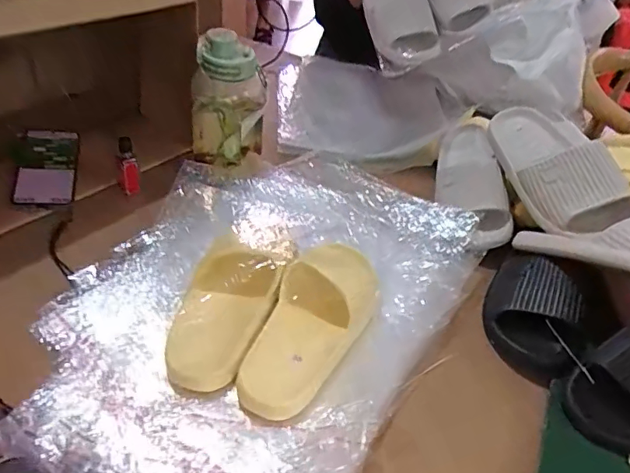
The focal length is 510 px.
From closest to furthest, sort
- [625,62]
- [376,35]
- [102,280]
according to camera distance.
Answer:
[102,280]
[376,35]
[625,62]

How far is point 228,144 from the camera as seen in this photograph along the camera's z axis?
0.761m

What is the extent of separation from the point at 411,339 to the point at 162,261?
0.314 metres

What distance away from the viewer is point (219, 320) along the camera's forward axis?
0.533 m

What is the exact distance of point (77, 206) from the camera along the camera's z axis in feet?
2.315

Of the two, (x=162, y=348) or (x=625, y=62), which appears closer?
(x=162, y=348)

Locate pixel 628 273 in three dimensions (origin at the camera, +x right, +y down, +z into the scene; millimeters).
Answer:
(345, 41, 559)

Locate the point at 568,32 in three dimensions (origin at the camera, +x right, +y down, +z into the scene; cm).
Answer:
(51.7, -41.6, 103.3)

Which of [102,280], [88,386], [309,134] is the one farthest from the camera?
[309,134]

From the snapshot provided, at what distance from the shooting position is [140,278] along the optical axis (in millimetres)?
599

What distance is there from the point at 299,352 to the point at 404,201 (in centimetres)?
32.9

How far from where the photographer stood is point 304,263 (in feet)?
1.856

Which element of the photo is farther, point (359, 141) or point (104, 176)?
point (359, 141)

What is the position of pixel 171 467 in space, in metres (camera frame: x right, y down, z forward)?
(-0.127, 0.205, 0.450)

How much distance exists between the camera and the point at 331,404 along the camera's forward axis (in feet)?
1.664

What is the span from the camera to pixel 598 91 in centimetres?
110.2

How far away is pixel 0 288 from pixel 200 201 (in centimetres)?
27.8

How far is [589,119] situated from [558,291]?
2.172 feet

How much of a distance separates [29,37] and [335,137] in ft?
1.932

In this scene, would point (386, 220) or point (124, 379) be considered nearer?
point (124, 379)

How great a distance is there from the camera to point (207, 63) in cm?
69.6

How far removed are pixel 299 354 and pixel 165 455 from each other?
15.9 cm

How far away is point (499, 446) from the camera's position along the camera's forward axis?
512 mm
